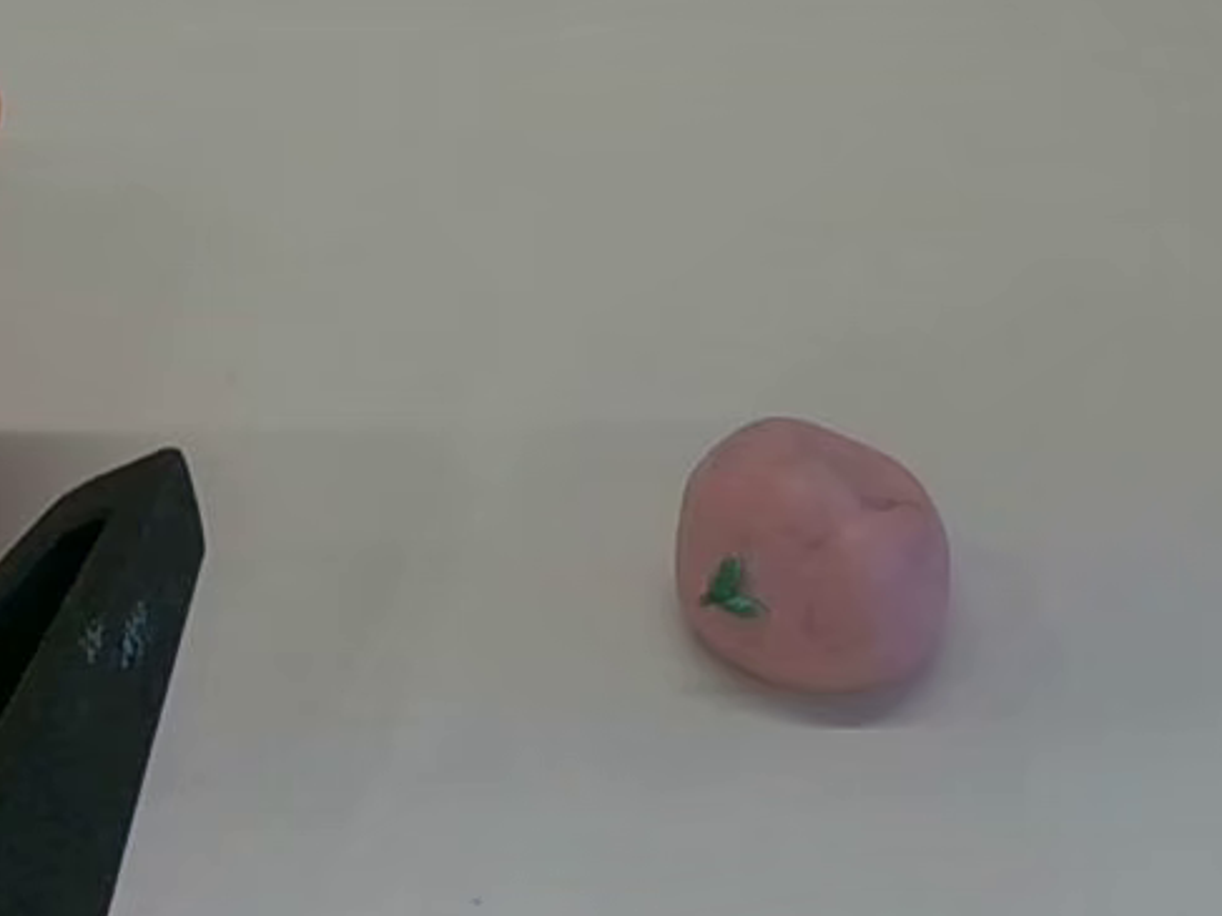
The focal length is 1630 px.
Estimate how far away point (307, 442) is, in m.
0.41
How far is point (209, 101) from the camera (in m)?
0.56
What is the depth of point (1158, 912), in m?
0.30
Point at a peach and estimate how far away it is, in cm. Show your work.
Pixel: (809, 558)
Edges: (677, 537), (949, 584)
Span in pixels = √((949 − 677)² + (584 − 537)²) = 276 px
Physical span ≈ 5.6 cm
Depth = focal length × physical span / span in pixels = 1630 × 5.6 / 276 = 33.1 cm
